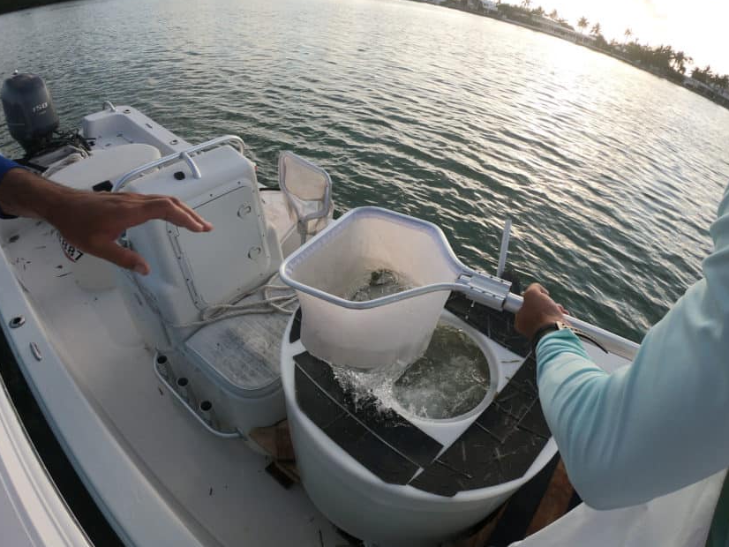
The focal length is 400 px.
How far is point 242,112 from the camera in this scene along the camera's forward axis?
920 cm

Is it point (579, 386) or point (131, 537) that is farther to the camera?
point (131, 537)

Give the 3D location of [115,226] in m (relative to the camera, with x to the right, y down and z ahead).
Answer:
(-0.70, -0.13, 1.12)

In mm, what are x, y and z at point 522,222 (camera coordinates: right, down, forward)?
(2483, -790, 6185)

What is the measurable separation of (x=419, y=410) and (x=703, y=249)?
24.4 feet

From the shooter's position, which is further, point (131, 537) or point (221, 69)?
point (221, 69)

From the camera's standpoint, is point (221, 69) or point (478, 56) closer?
point (221, 69)

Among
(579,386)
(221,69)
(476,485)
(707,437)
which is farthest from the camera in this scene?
(221,69)

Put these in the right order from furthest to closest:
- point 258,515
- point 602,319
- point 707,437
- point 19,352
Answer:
point 602,319
point 19,352
point 258,515
point 707,437

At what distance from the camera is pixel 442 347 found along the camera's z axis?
176cm

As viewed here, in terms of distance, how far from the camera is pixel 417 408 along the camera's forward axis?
158 centimetres

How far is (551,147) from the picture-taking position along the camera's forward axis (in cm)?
912

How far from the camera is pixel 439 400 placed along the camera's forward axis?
159cm

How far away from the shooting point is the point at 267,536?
1.99 metres

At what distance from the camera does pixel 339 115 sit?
30.7ft

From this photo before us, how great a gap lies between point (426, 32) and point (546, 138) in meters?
16.2

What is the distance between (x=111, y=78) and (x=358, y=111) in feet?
25.0

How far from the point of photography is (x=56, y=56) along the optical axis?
45.8 feet

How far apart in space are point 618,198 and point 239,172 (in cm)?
757

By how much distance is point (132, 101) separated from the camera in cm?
1007

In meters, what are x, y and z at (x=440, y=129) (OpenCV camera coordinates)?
(1.76, -3.29, 9.11)

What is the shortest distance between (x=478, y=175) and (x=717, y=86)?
41.3 meters

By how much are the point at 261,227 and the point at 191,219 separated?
3.57 ft
